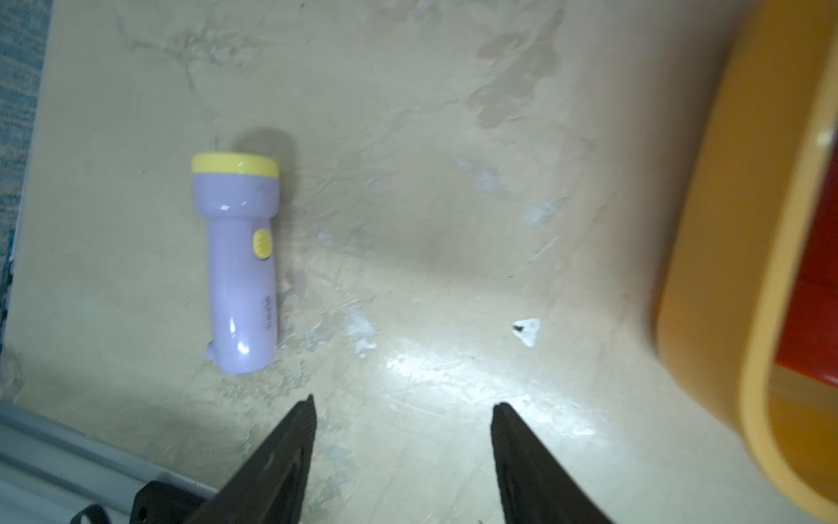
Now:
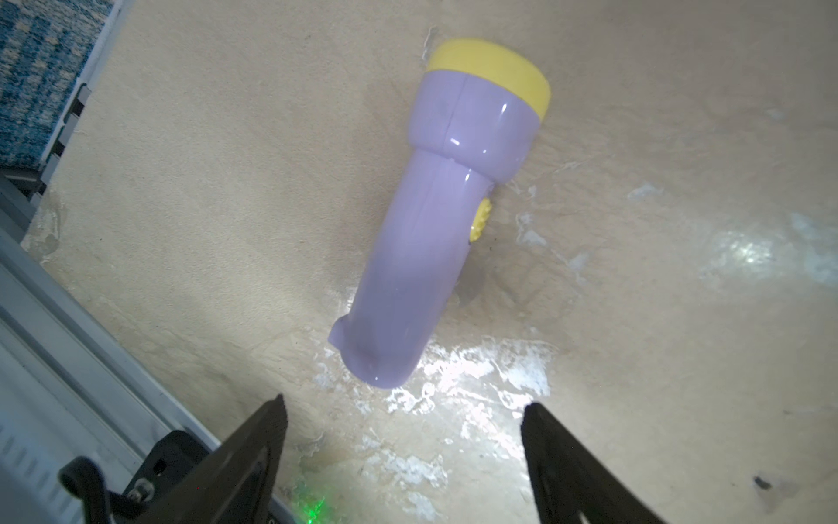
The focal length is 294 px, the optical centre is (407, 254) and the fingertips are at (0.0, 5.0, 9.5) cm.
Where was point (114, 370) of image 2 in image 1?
[89, 458]
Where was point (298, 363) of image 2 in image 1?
[214, 389]
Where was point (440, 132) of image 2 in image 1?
[209, 207]
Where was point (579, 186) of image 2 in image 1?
[335, 193]
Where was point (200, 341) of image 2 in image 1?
[144, 406]
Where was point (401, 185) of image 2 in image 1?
[211, 243]
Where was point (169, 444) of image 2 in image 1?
[145, 493]
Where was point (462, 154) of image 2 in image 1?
[231, 213]
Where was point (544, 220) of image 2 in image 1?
[324, 223]
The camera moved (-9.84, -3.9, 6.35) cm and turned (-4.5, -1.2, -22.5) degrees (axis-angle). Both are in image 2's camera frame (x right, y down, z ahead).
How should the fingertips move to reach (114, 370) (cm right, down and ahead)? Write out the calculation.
Same point in image 1: (89, 458)
Lens distortion: small, but non-square pixels can throw off triangulation
Depth by eye ≈ 17.5 cm
Right of the camera ≈ -17.5 cm
Down from the camera ≈ 6.5 cm
Offset = (right, down, depth) − fingertips = (-17.5, 6.5, 17.5) − (0.0, 5.0, 9.5) = (-17.5, 1.5, 8.0) cm
Between the fingers? no
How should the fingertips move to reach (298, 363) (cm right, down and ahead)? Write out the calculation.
Same point in image 1: (214, 389)
Lens distortion: small
Without the rotation = (214, 389) rotated by (4.5, 1.2, 22.5) degrees = (196, 282)
Parallax in x = 196 − 298 = -102 px
Pixels from centre = 196 − 407 = -211 px
Depth = (focal length × move right − pixels from centre × move ahead) ÷ parallax = (294 × (-9.84) − (-211) × 6.35) ÷ (-102) = (-2892.96 − (-1339.85)) ÷ (-102) = -1553.11 ÷ (-102) = 15.2 cm
Right of the camera ≈ -5.6 cm
Down from the camera ≈ 5.3 cm
Offset = (right, down, depth) − fingertips = (-5.6, 5.3, 15.2) − (0.0, 5.0, 9.5) = (-5.6, 0.3, 5.7) cm
Between the fingers? no
